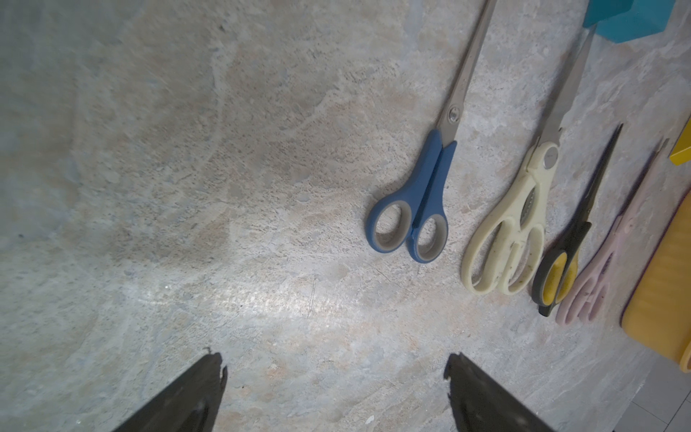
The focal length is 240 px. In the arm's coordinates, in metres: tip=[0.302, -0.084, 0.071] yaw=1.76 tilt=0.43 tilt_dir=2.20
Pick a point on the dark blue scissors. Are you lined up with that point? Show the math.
Dark blue scissors: pixel (418, 197)
Spot straight below the gripper: (298, 285)
Offset right in the picture ≈ 0.076 m
Offset up in the picture ≈ 0.048 m
Picture right, in the arm's axes = (cos(yaw), sin(yaw)) = (cos(1.76), sin(1.76)) = (-0.188, 0.982)
Picture up, in the arm's axes = (-sin(yaw), cos(yaw)) = (-0.982, -0.188)
Move = offset right * picture right + offset up * picture up = 0.076 * (-0.188, 0.982) + 0.048 * (-0.982, -0.188) = (-0.061, 0.066) m
Target = tip + move = (0.302, -0.084) + (-0.061, 0.066) = (0.241, -0.018) m
Distance to move = sqrt((-0.061)^2 + 0.066^2) = 0.090 m
Lined up (within 0.02 m)? 0.090 >= 0.02, so no
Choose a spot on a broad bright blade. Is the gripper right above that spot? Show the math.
Broad bright blade: pixel (567, 95)
Spot straight below the gripper: (298, 285)
Offset right in the picture ≈ 0.205 m
Offset up in the picture ≈ 0.112 m
Picture right, in the arm's axes = (cos(yaw), sin(yaw)) = (cos(1.76), sin(1.76)) = (-0.188, 0.982)
Picture up, in the arm's axes = (-sin(yaw), cos(yaw)) = (-0.982, -0.188)
Move = offset right * picture right + offset up * picture up = 0.205 * (-0.188, 0.982) + 0.112 * (-0.982, -0.188) = (-0.149, 0.180) m
Target = tip + move = (0.302, -0.084) + (-0.149, 0.180) = (0.153, 0.096) m
Distance to move = sqrt((-0.149)^2 + 0.180^2) = 0.234 m
Lined up (within 0.02 m)? 0.234 >= 0.02, so no
